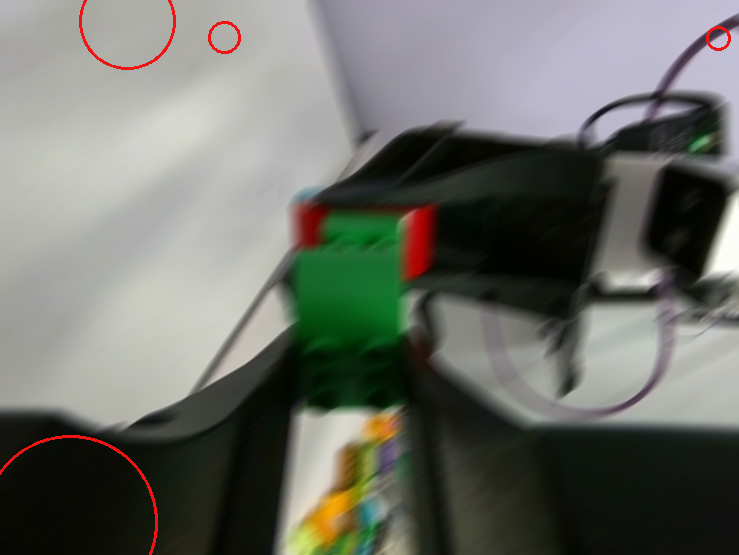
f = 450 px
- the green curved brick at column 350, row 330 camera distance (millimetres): 126
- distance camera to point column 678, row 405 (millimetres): 1143
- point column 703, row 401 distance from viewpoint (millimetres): 1110
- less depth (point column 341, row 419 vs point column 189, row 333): point column 189, row 333
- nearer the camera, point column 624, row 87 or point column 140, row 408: point column 140, row 408
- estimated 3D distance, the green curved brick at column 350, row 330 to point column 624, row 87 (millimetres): 689
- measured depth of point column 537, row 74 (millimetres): 658
